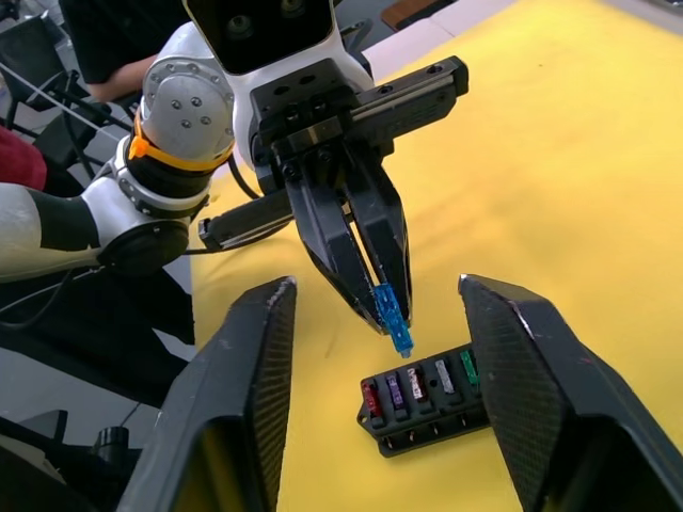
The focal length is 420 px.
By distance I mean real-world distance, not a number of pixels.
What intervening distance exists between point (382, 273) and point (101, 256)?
0.271 m

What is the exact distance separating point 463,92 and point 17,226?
28.1cm

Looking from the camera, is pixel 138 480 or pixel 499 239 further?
pixel 499 239

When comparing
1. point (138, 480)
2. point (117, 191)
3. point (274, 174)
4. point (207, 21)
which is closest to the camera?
point (138, 480)

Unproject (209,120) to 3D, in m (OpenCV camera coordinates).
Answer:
(-0.076, -0.079, 0.243)

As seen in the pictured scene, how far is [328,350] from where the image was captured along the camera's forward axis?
31.9 cm

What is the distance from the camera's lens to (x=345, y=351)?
0.313 metres

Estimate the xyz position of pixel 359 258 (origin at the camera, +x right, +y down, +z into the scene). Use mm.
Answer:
(5, 1, 122)

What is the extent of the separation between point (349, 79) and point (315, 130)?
30mm

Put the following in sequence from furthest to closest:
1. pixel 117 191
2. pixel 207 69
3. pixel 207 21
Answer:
pixel 117 191 > pixel 207 69 > pixel 207 21

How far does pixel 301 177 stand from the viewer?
150 mm

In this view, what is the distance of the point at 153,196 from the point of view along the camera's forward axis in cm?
29.2

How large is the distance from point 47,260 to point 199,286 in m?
0.155

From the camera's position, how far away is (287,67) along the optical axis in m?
0.151

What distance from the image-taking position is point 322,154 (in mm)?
149

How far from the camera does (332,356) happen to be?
0.315m

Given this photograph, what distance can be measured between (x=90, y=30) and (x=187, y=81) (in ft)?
3.255

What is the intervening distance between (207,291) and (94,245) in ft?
0.424

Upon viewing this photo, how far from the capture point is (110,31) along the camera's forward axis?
0.985 metres

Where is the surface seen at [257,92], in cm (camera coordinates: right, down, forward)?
(-3.1, -5.9, 15.2)

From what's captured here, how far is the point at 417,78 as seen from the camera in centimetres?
15.6

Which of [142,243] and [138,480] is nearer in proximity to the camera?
[138,480]

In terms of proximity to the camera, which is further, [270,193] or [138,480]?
[270,193]
